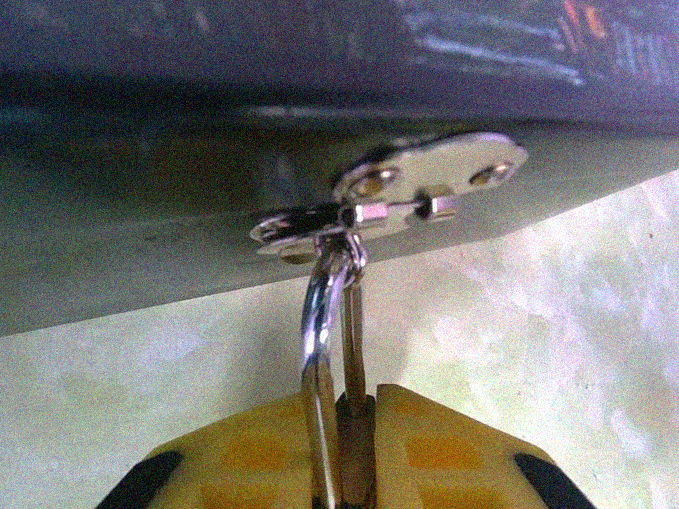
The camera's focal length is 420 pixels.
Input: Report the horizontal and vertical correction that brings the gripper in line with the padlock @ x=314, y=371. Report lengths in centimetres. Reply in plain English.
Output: 0.4 cm left and 2.9 cm up to line up with the padlock @ x=314, y=371.
